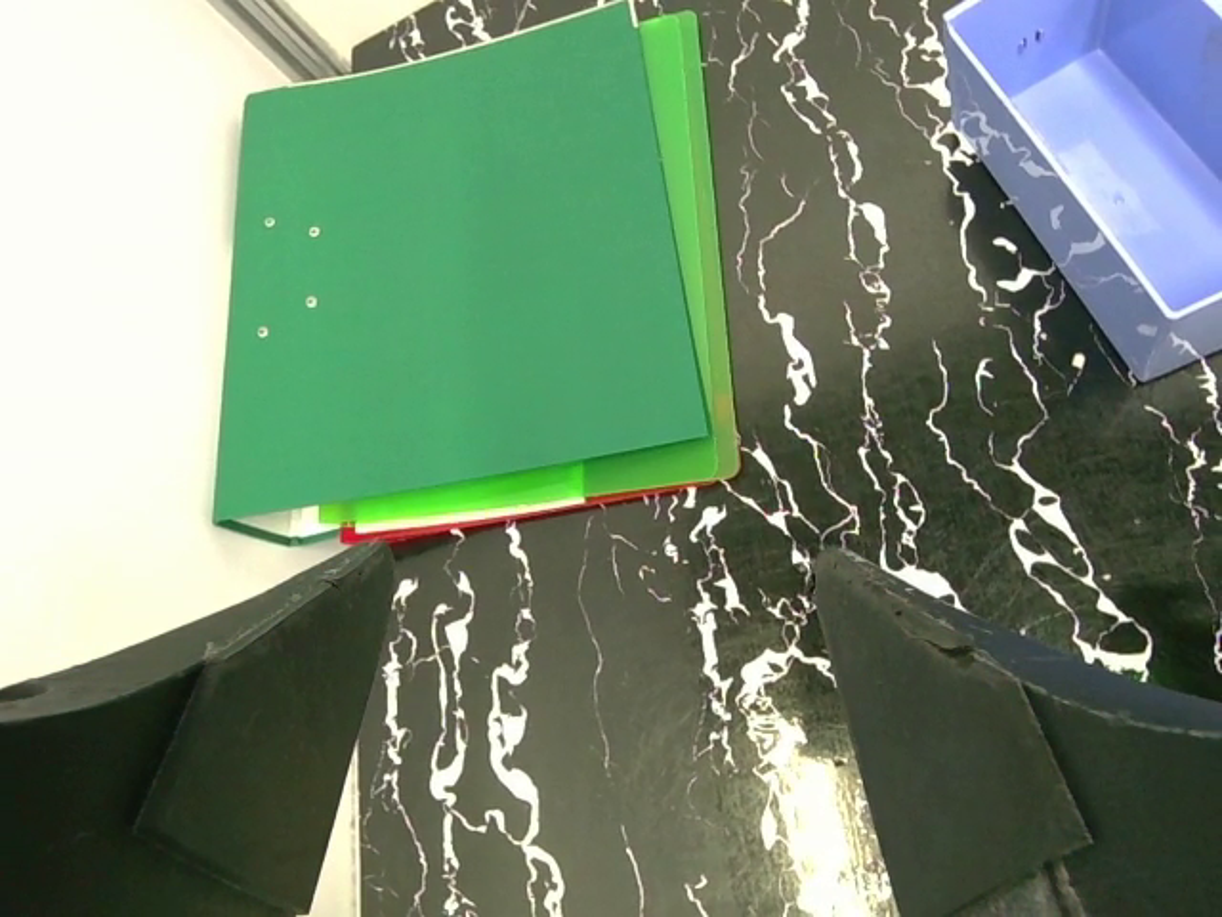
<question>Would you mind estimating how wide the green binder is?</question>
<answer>277 millimetres</answer>
